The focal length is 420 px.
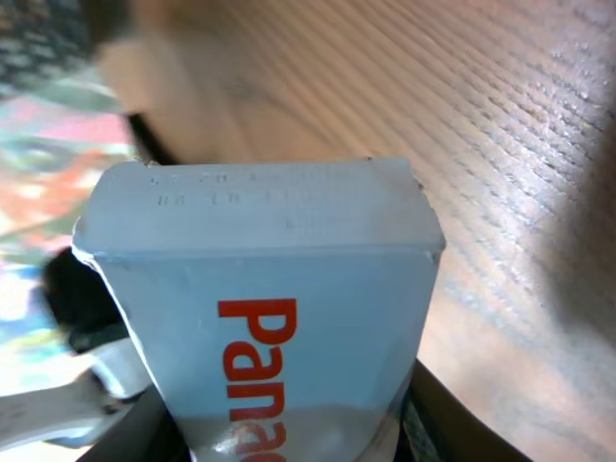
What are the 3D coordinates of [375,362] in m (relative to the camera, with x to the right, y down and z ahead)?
(0.011, 0.021, 0.066)

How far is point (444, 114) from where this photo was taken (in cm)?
12.6

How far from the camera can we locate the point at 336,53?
0.153 metres

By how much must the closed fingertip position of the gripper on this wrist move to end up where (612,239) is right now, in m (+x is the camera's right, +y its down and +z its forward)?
(0.078, -0.032, 0.007)

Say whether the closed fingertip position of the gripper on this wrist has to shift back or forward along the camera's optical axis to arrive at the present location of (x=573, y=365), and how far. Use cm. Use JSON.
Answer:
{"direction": "forward", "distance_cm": 3.3}

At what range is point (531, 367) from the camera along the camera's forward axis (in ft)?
0.467

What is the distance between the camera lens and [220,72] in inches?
9.63

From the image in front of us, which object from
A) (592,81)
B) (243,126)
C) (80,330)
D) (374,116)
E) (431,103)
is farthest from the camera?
(80,330)

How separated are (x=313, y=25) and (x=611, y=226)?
0.383ft

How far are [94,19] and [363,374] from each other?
37.6cm

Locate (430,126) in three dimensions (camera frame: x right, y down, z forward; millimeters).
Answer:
(38, -33, 132)

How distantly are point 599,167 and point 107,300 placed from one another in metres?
0.334

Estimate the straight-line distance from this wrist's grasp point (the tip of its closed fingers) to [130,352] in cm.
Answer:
39.5

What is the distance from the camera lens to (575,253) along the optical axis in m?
0.111

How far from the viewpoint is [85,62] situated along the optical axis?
1.157 feet

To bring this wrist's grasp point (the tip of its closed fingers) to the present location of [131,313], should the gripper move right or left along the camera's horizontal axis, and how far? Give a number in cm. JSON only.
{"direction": "left", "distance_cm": 1.9}

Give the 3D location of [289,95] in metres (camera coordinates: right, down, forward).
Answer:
(-0.009, -0.063, 0.193)

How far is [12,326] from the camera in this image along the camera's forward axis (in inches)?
42.23

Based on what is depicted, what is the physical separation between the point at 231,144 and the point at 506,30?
20.8 centimetres

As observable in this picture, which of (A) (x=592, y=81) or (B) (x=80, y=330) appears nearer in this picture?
(A) (x=592, y=81)

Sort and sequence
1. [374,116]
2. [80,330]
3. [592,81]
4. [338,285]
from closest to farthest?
[338,285], [592,81], [374,116], [80,330]

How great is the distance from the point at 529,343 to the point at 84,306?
31.6cm

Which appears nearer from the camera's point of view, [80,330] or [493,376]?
[493,376]

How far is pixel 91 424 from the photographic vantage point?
0.506m

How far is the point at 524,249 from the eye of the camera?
0.124m

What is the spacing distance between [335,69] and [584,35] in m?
0.086
